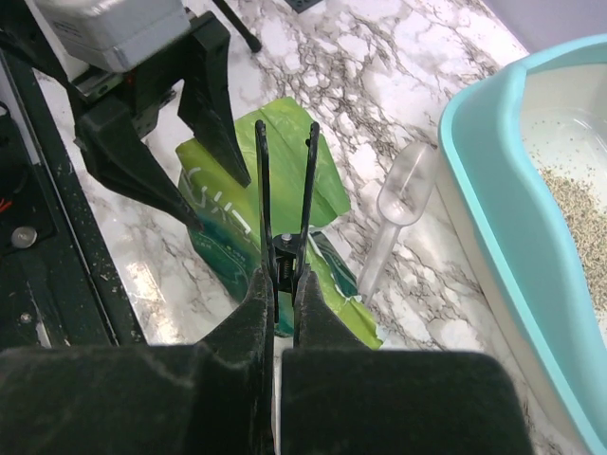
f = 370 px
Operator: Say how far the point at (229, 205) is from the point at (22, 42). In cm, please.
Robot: Estimated: 15.5 cm.
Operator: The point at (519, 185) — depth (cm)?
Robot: About 35.8 cm from the camera.
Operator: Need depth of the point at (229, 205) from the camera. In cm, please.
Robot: About 28.9 cm.
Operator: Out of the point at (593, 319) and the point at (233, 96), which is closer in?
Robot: The point at (593, 319) is the nearer one.
